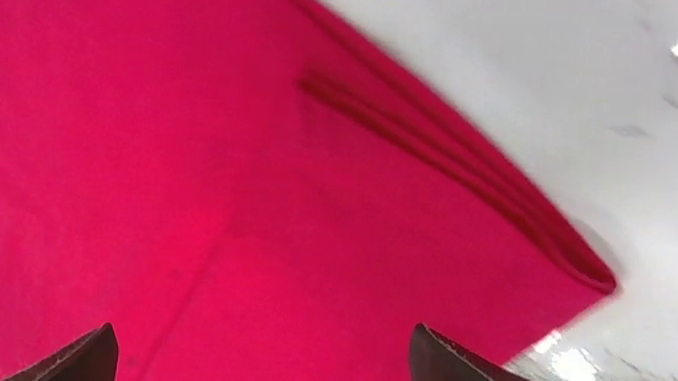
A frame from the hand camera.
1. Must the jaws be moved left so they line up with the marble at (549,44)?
no
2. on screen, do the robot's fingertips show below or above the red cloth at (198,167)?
below
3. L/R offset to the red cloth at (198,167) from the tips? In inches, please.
1.2 left
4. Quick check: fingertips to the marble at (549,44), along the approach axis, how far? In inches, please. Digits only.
3.0
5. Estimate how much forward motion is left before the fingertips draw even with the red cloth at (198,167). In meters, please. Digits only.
0.122
